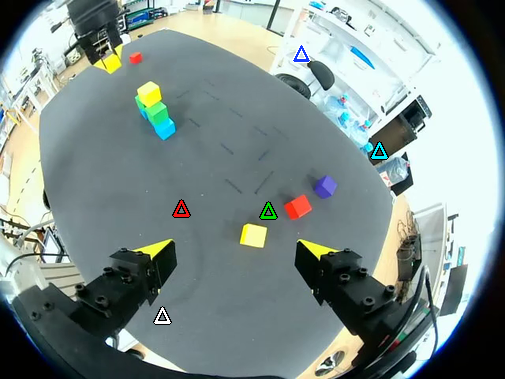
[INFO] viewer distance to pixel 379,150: 123.2 centimeters
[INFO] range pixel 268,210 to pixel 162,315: 26.0 centimeters
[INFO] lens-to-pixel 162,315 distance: 18.5 centimeters
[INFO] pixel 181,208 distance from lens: 25.3 centimeters
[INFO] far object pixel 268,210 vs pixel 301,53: pixel 301,53
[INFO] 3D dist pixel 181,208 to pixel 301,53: 179.0 centimeters
